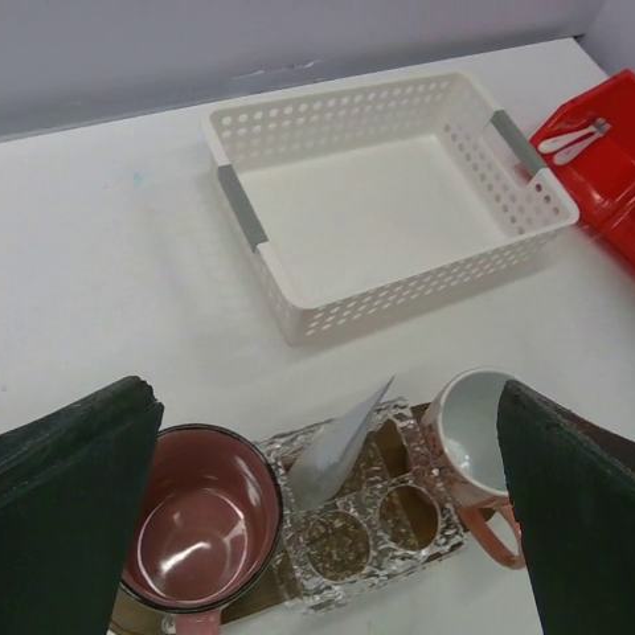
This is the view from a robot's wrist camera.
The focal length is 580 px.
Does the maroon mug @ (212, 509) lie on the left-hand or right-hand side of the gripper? left
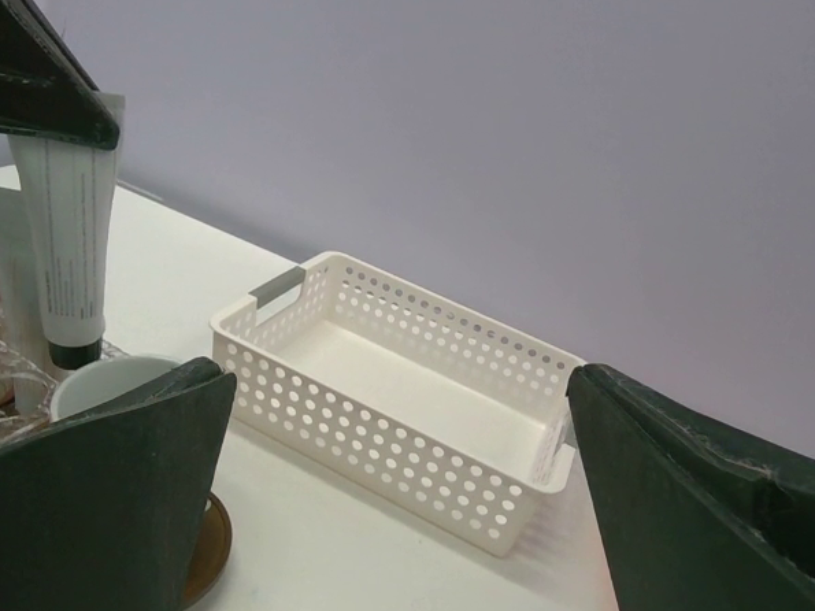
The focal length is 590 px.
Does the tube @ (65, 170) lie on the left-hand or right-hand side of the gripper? left
